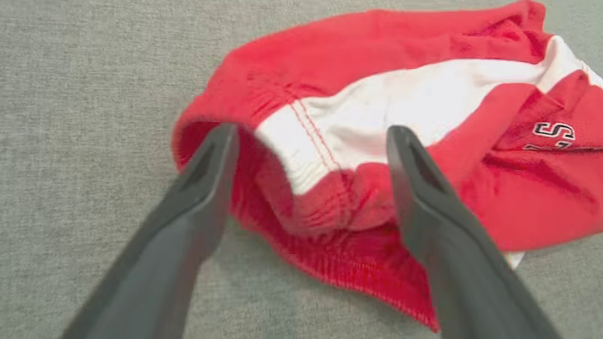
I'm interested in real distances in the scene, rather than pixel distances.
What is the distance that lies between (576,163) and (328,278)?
0.490 feet

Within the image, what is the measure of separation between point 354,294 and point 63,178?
12.6 centimetres

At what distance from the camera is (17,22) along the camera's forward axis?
16.9cm

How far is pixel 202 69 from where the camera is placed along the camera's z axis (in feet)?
0.632

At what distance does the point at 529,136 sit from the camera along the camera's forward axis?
205 mm

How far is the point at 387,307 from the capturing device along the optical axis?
0.600ft

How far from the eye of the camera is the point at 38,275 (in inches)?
5.50

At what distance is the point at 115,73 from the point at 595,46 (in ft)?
1.350

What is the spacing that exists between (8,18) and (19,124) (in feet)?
0.181

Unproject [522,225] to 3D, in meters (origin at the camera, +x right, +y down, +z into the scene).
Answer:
(0.106, 0.027, 0.198)

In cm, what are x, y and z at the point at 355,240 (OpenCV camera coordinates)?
(2.1, 2.8, 16.4)

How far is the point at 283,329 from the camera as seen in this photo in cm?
16.4

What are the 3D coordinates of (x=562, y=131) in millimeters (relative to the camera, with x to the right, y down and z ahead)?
(136, -20, 207)

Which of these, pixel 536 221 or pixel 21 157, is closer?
pixel 21 157

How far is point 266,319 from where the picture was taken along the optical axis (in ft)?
0.534

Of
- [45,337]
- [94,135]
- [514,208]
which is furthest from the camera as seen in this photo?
[514,208]

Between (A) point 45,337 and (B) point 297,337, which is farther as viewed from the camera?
(B) point 297,337

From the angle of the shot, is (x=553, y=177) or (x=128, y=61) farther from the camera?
(x=553, y=177)

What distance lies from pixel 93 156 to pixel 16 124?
0.104ft

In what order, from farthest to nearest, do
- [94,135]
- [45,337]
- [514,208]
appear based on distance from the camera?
[514,208] → [94,135] → [45,337]

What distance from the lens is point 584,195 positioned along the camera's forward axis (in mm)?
211

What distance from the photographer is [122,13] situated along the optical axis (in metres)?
0.190

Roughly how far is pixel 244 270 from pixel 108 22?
0.132 metres
